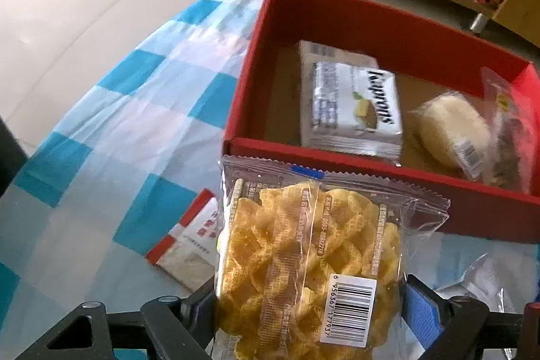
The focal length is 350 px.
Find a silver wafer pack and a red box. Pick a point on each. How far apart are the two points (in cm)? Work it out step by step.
Silver wafer pack: pixel (351, 104), depth ≈ 22.5 cm
Red box: pixel (483, 208), depth ≈ 23.0 cm
Offset in the image plane ≈ 11.7 cm
Depth offset = 23.0 - 22.5 = 0.5 cm
Straight-line distance = √(offset in the image plane² + depth offset²) = √(11.7² + 0.5²) = 11.7 cm
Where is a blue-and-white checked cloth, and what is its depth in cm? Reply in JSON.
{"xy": [82, 175], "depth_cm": 22.2}
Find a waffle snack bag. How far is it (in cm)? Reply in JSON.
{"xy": [309, 274], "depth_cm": 12.4}
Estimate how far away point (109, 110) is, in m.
0.251
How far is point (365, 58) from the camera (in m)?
0.292
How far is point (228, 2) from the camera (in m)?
0.347
